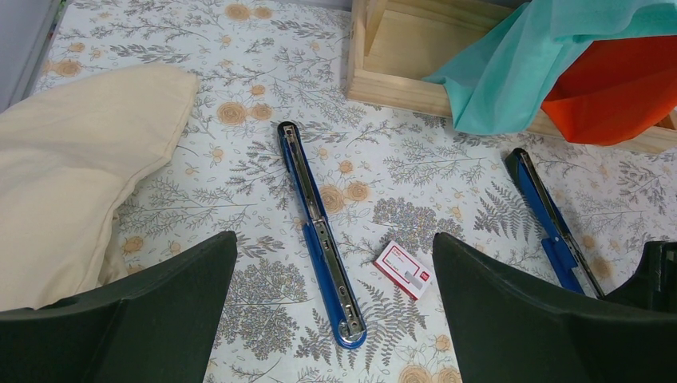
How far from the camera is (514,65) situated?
0.396 m

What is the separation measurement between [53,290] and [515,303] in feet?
1.072

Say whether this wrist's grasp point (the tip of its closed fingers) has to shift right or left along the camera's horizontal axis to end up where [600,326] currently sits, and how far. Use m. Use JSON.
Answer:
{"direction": "right", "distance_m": 0.044}

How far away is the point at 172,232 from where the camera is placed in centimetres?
39.4

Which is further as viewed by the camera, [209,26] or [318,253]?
[209,26]

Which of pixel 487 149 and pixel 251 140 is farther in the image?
pixel 487 149

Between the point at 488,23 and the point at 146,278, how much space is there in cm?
72.0

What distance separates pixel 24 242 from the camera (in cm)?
27.0

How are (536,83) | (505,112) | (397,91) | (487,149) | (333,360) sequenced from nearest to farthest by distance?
1. (333,360)
2. (536,83)
3. (505,112)
4. (397,91)
5. (487,149)

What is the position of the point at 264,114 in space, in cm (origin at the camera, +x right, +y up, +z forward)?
(-10.7, 11.4, 48.4)

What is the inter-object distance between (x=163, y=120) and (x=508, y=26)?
0.600 metres

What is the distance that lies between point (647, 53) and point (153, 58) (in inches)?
26.99

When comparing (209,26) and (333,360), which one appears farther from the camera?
(209,26)

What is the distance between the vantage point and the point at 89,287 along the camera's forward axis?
0.277 metres

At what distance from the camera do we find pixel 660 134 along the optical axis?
561 millimetres

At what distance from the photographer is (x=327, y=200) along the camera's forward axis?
17.64 inches

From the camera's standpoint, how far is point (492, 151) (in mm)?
539

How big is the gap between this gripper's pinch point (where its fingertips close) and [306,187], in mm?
275

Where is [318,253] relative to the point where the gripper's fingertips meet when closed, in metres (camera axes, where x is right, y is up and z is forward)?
(-0.024, -0.049, 0.252)

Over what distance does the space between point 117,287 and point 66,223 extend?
0.867 ft

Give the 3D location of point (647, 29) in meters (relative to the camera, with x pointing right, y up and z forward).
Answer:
(0.226, 0.122, 0.251)

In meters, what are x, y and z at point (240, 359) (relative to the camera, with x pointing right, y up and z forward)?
(-0.104, -0.171, 0.355)

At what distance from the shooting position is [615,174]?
570 millimetres

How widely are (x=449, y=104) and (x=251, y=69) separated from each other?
11.93 inches

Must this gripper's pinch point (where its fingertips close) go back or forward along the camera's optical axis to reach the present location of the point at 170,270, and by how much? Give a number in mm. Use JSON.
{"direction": "back", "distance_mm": 53}

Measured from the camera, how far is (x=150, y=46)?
495 millimetres

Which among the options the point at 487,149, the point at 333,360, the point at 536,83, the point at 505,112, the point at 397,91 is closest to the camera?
the point at 333,360
